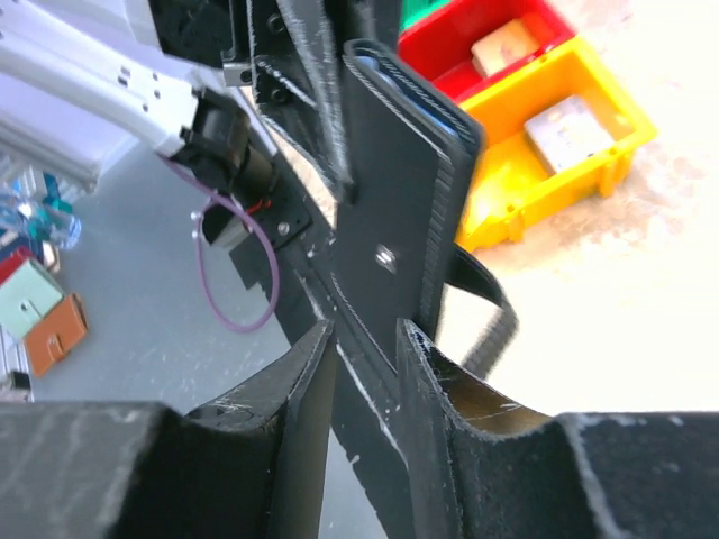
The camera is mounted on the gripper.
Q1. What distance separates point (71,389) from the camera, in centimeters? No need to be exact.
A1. About 61 cm

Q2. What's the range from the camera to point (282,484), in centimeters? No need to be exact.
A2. About 6 cm

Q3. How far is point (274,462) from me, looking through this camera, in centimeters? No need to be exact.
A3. About 6 cm

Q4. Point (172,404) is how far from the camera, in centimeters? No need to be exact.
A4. About 53 cm

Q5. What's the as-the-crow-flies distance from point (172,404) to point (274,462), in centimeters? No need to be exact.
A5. About 54 cm

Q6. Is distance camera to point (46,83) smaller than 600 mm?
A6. Yes

